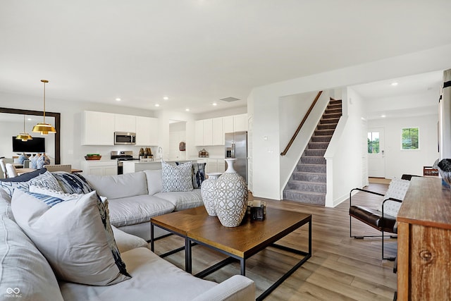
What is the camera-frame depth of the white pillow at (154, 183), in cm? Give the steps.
Edges: (148, 169), (153, 194)
True span parallel to the image plane ≈ 37.5 cm
Span in pixels = √((153 − 148)² + (194 − 169)²) = 25 px
Focal length ≈ 240 px
Distance = focal length × true span / span in pixels = 240 × 37.5 / 25 = 360.0 cm
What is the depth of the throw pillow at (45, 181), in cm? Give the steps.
Edges: (28, 186), (63, 191)
True span parallel to the image plane ≈ 30.5 cm
Span in pixels = √((63 − 28)² + (191 − 186)²) = 35 px
Distance = focal length × true span / span in pixels = 240 × 30.5 / 35 = 209.1 cm
